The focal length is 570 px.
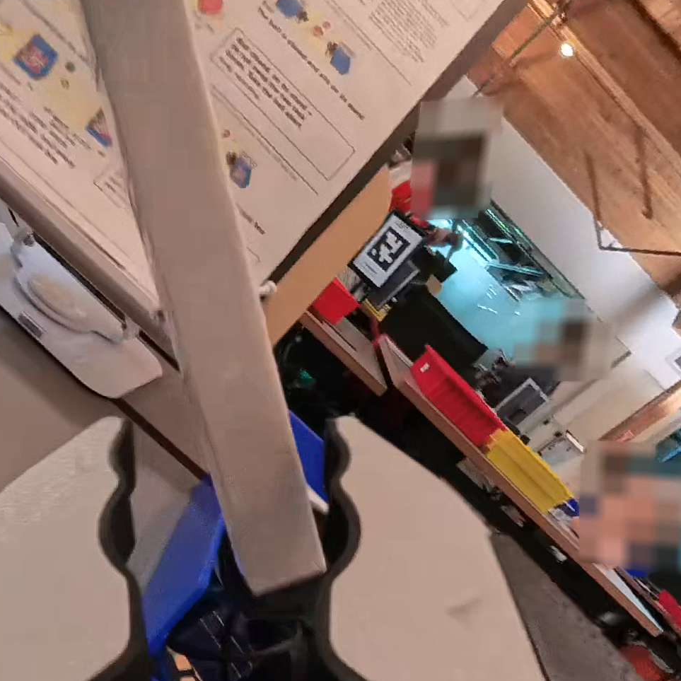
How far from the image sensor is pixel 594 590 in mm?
1980

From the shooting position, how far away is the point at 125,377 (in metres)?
0.519

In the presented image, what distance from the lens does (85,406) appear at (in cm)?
42.9

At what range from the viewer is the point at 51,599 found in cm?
6.7

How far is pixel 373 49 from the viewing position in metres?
0.531

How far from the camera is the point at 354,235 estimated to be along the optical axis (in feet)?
1.626

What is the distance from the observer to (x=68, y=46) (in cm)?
42.9
